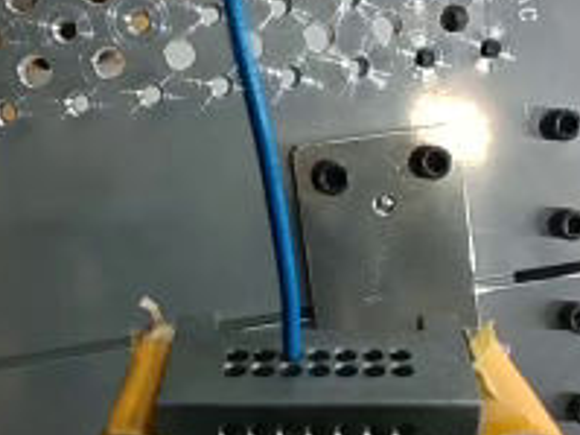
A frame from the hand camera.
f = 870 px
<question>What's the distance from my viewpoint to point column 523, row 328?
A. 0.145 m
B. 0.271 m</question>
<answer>B</answer>
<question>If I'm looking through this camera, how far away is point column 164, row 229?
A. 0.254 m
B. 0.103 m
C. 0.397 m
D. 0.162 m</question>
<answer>A</answer>
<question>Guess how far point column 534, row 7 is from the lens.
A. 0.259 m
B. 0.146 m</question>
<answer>A</answer>
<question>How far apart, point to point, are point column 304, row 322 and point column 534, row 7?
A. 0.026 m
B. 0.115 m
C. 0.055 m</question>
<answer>B</answer>
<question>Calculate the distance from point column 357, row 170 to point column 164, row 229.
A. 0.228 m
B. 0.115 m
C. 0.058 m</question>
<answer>C</answer>
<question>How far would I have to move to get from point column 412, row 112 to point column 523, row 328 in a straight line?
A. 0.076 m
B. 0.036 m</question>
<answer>A</answer>
